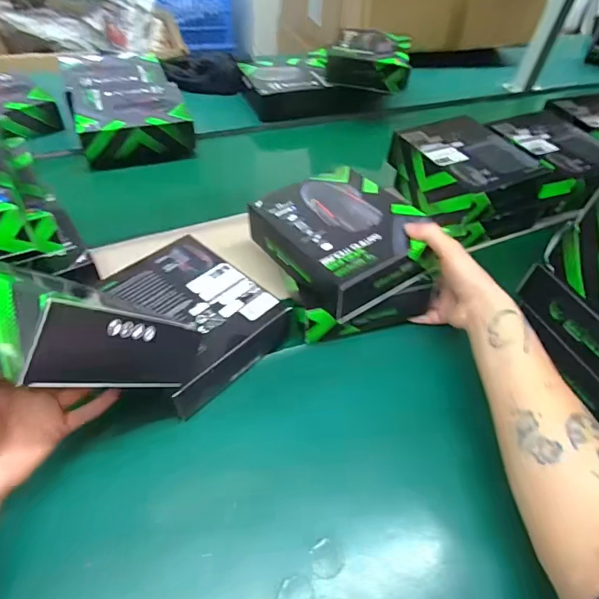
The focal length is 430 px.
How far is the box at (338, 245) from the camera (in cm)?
50.8
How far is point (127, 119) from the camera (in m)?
0.77
